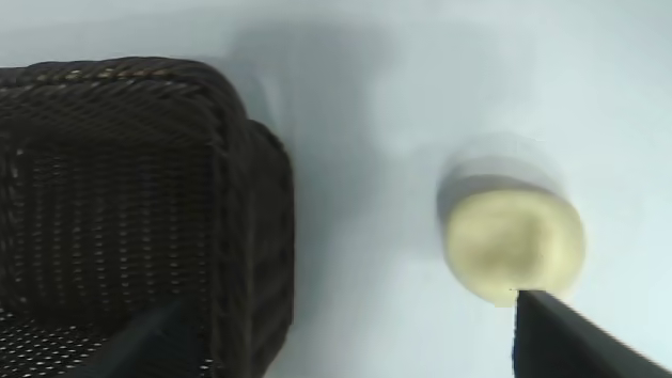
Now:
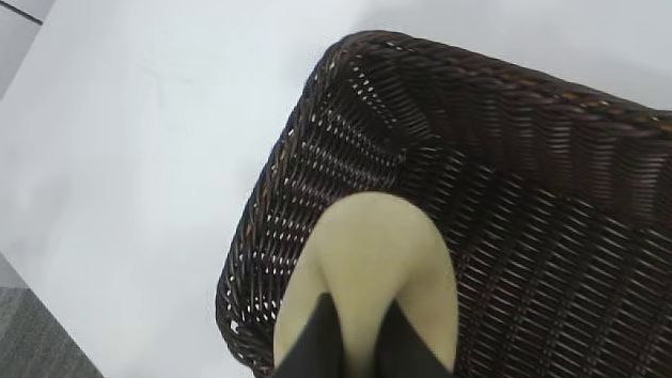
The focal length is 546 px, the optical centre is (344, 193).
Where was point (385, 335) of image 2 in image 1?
on the gripper
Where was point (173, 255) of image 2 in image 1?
out of view
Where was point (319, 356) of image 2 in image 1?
on the gripper
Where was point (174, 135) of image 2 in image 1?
out of view
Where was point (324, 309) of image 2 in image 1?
on the gripper
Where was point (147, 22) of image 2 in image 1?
out of view
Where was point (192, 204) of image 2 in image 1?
out of view
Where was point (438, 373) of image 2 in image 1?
on the gripper
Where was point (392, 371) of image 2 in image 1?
on the gripper
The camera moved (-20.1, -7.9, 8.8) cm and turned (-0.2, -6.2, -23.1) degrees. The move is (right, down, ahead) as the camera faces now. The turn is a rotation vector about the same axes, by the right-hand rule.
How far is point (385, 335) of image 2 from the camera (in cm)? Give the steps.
Match in image 1: it moves with the camera, so can't triangulate
Depth by eye: about 9.6 cm
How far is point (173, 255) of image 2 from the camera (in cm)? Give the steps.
Match in image 1: out of view, so can't triangulate
Depth by eye: about 43.0 cm
